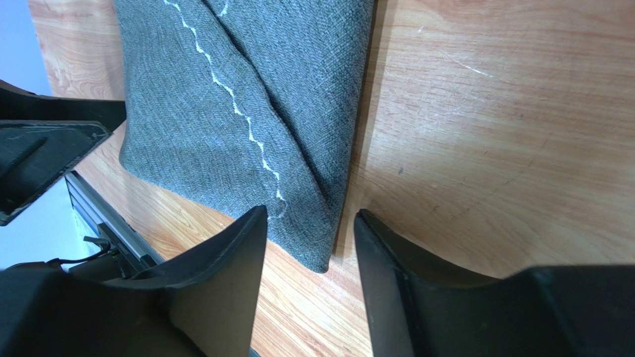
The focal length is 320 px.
Query: how far is the cloth at (x=243, y=67) off the gripper centerline, left or right? No need to be exact.
Result: left by 37 mm
Query: Could you estimate how far the cloth at (x=243, y=67) is from the camera? No need to be exact.
Result: 170 mm
